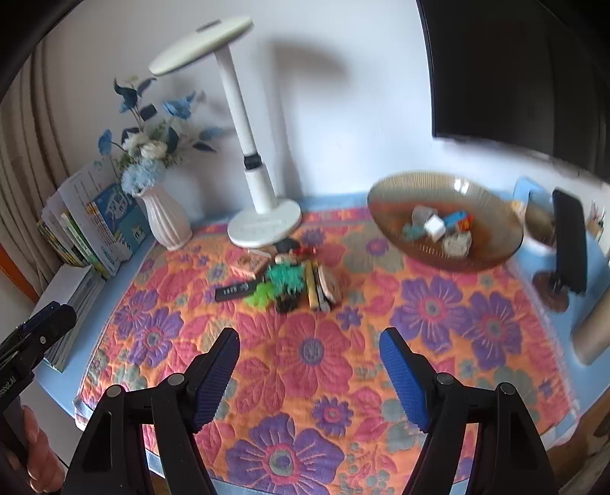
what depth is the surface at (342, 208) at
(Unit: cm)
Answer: The camera is 45.8 centimeters from the surface at (342, 208).
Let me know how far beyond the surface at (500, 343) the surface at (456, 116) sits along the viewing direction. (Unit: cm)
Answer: Looks like 9.2 centimeters.
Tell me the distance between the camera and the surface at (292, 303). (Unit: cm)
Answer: I'd say 29.9 centimeters.
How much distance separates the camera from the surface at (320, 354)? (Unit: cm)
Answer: It's roughly 25.4 centimeters from the lens.
